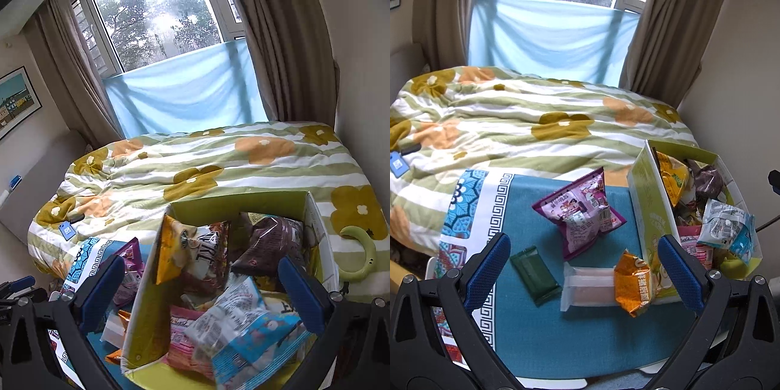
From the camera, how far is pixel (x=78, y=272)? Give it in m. 0.426 metres
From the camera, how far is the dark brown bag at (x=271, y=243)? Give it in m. 0.219 metres
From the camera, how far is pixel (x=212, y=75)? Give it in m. 1.116 metres
